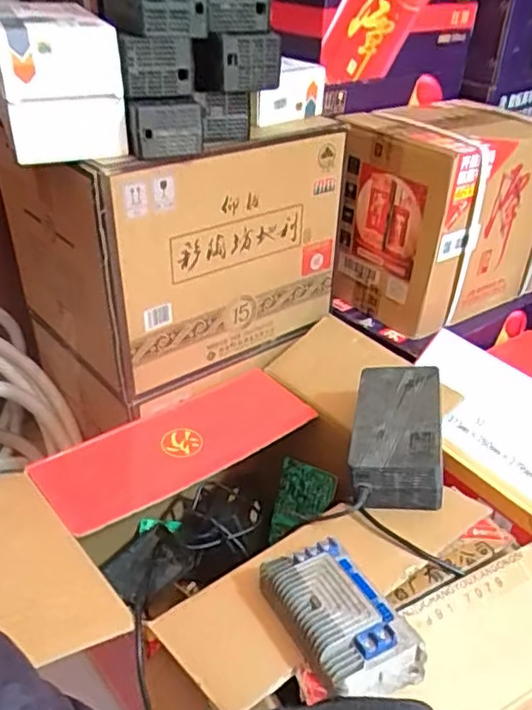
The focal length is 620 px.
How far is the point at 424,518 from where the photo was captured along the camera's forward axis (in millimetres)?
735

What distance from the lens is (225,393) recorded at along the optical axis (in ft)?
3.024

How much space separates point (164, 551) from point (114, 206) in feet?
1.628

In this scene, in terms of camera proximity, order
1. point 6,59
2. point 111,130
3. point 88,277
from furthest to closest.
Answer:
point 88,277 > point 111,130 > point 6,59

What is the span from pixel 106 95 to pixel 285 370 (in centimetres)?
46.2

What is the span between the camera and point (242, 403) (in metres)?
0.910

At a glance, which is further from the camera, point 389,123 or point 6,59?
point 389,123

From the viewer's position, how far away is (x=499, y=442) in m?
0.794

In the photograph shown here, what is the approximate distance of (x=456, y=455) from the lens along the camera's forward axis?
0.821 meters

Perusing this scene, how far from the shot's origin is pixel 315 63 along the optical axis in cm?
86.0

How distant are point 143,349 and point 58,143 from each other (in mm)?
266

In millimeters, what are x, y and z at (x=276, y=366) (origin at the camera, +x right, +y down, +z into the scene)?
(17, 18, 966)

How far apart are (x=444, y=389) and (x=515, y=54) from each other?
1.973ft

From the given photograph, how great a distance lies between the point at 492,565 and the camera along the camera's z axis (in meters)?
0.620

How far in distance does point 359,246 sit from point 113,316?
41.3 centimetres

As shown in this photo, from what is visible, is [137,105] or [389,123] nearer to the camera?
[137,105]

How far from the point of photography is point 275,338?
0.969m

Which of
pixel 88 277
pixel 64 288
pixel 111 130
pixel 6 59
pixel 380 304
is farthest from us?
pixel 380 304

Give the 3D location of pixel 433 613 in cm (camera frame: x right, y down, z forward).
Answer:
(16.0, 24.7, 58.1)

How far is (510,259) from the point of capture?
1006 millimetres

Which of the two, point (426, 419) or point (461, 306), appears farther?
point (461, 306)

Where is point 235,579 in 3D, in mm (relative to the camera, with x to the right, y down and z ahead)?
(-32, 234, 641)

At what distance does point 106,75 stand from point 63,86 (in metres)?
0.045
